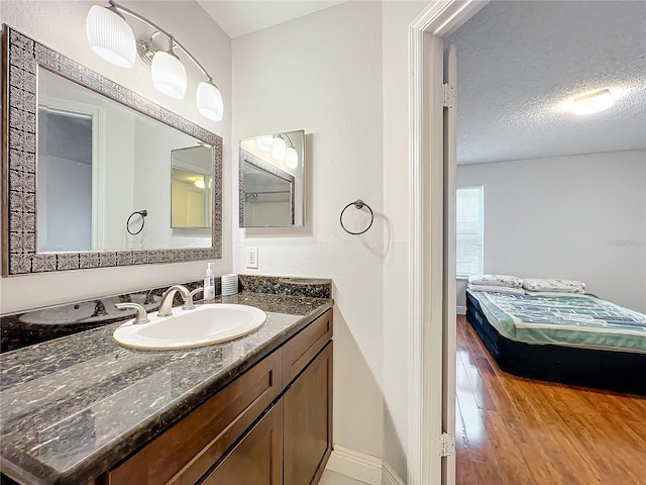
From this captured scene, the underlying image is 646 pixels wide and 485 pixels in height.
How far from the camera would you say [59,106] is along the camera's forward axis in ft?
2.91

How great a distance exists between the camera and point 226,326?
118cm

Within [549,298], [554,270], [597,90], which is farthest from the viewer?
[554,270]

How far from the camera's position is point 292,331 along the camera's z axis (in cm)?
98

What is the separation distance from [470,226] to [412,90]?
4.11 metres

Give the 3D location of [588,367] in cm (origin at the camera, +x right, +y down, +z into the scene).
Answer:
(219, 103, 223)

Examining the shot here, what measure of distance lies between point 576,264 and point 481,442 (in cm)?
374

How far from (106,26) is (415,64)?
1133mm

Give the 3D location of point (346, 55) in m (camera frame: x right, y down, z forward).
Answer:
(0.12, -0.98, 1.41)

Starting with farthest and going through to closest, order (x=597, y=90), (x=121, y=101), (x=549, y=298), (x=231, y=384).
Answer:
(x=549, y=298), (x=597, y=90), (x=121, y=101), (x=231, y=384)

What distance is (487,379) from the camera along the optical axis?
239cm

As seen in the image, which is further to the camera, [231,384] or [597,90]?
[597,90]

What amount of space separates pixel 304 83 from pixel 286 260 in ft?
3.25

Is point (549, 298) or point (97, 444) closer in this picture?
point (97, 444)

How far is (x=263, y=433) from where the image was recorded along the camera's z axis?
0.82 m

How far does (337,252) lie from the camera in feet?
4.71

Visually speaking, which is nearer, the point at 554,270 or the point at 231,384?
the point at 231,384

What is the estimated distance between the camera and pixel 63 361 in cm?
71

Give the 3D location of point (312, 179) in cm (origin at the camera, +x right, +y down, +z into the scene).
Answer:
(-6, -35, 149)

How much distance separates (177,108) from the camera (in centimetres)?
131

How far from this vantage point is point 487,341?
9.97ft

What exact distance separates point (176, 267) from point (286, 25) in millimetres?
1462

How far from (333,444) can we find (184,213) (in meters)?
1.42
